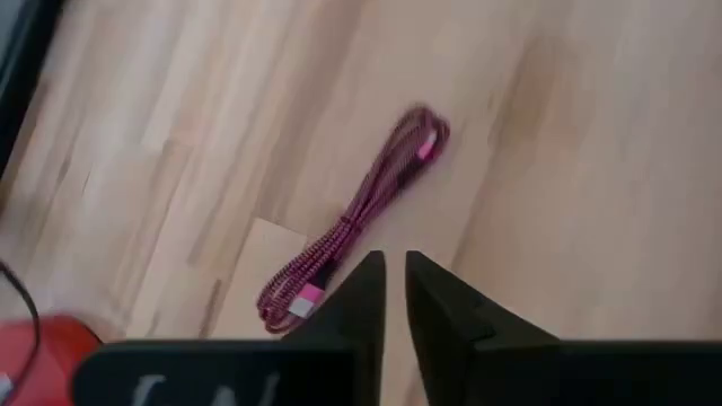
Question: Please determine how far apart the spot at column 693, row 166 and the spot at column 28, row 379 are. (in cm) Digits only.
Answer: 44

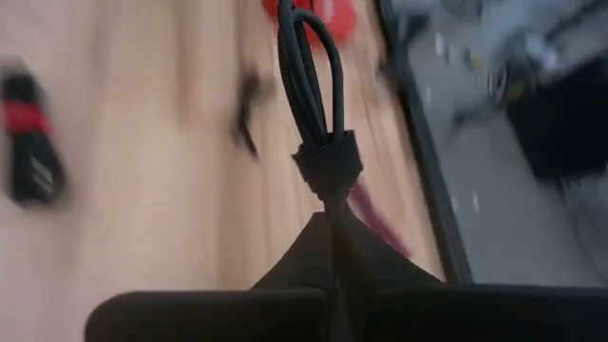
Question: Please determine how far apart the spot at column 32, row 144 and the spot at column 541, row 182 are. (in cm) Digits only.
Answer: 260

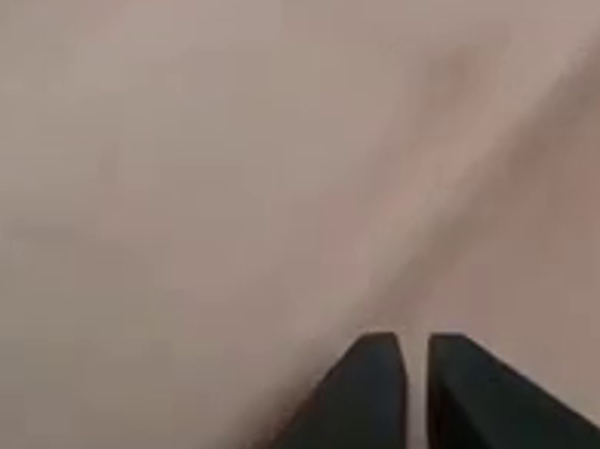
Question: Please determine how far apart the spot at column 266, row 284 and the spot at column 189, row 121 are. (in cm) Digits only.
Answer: 2

